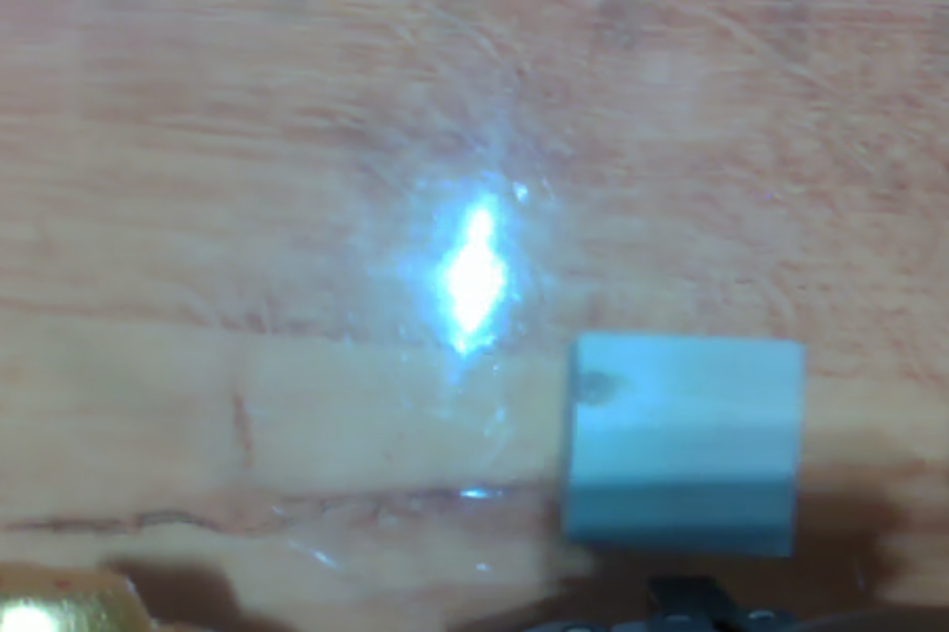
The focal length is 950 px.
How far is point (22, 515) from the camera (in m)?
0.26
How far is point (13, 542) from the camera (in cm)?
25.8
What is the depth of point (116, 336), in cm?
25.7
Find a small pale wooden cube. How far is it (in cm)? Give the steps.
Position in the image: (685, 399)
Edges: (571, 437), (798, 450)
Apparent size = sqrt((798 - 571)^2 + (450 - 437)^2) = 227 px
Actual size ≈ 6.2 cm
Depth = focal length * actual size / apparent size = 950 * 6.2 / 227 = 25.9 cm
